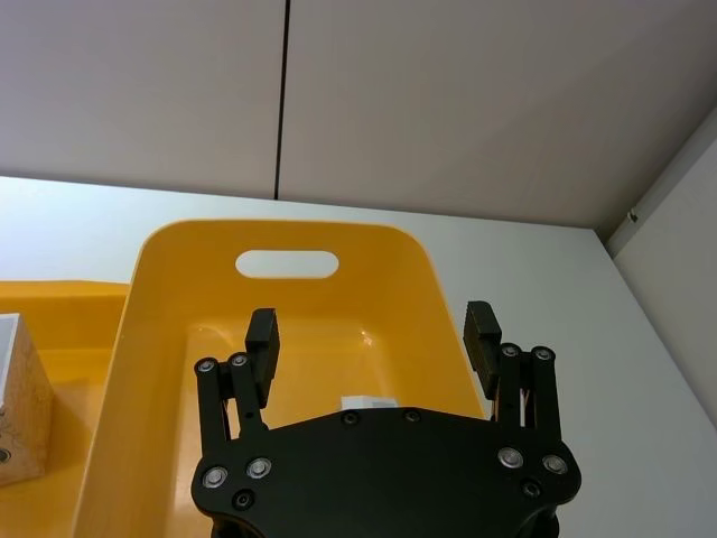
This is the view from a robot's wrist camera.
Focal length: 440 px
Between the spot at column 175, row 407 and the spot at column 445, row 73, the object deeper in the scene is the spot at column 445, row 73.
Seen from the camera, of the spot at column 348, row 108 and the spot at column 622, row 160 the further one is the spot at column 622, row 160.
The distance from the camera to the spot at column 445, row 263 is 0.510 m.
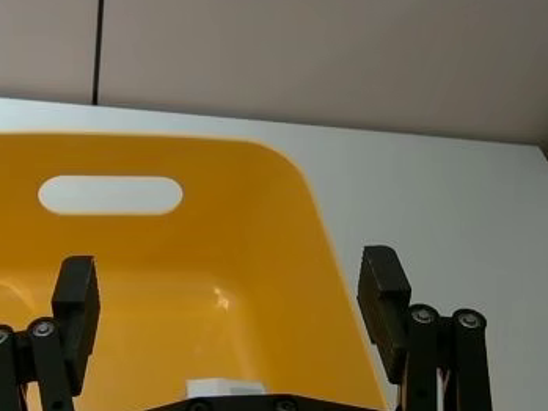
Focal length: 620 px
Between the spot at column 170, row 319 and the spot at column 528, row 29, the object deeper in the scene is the spot at column 528, row 29.
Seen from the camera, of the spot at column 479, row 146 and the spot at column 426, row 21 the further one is the spot at column 479, row 146.
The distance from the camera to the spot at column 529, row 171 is 0.635 m.
